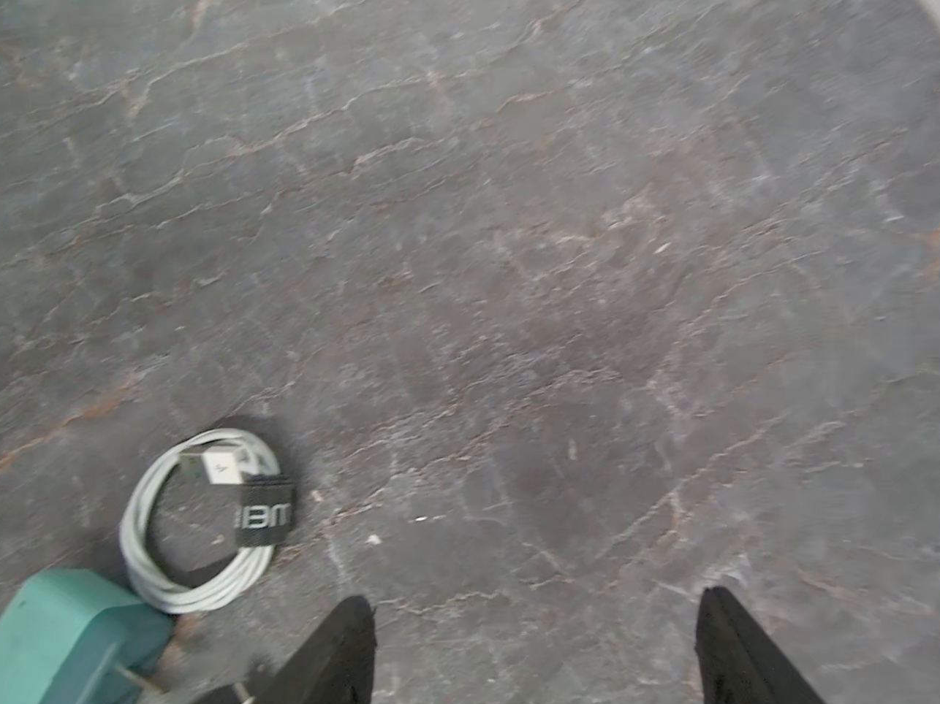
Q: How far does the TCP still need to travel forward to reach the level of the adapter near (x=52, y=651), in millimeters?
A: The adapter near (x=52, y=651): 40 millimeters.
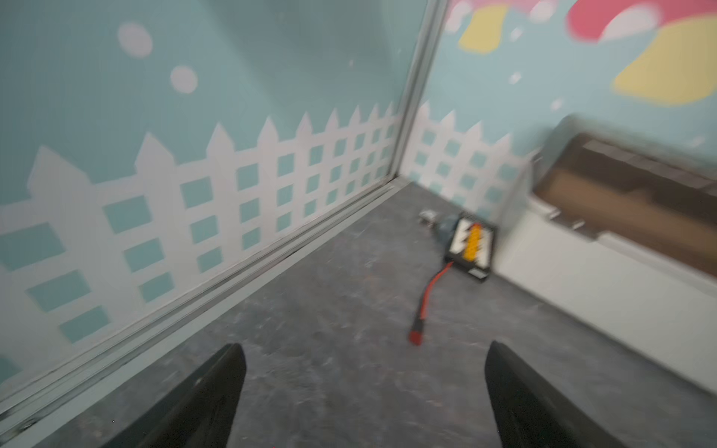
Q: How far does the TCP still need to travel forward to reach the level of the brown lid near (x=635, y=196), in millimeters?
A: The brown lid near (x=635, y=196): 200 millimeters.
